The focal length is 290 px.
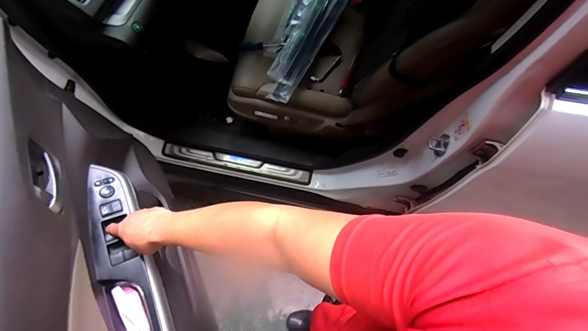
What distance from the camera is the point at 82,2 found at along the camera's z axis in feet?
2.069

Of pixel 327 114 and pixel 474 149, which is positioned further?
pixel 327 114

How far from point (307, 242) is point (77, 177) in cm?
50.6

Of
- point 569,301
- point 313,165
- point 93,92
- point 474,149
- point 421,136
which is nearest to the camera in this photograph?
point 569,301

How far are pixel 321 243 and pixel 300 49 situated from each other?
79.8 centimetres

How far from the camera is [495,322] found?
162 millimetres

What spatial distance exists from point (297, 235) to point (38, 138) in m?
0.490

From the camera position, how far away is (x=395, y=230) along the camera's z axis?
0.842 ft

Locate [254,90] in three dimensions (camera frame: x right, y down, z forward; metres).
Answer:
(-0.129, -0.242, 0.950)

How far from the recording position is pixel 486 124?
1.900 ft

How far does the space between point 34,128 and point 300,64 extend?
706 mm

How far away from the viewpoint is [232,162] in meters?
1.161

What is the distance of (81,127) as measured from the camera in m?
0.616

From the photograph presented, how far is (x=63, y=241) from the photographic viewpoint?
1.529 ft

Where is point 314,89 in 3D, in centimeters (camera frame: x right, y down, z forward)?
(7.0, -25.9, 100.4)

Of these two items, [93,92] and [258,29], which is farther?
[258,29]

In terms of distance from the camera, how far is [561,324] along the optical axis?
14.8 centimetres

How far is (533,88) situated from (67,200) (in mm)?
822

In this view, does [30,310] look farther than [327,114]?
No

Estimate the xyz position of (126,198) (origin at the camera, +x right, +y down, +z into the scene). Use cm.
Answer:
(-34.6, 6.8, 60.6)

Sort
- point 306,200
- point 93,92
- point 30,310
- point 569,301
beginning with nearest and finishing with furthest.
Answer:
point 569,301, point 30,310, point 93,92, point 306,200

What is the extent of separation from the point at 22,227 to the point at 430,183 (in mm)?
865

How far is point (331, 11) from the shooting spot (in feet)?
3.481
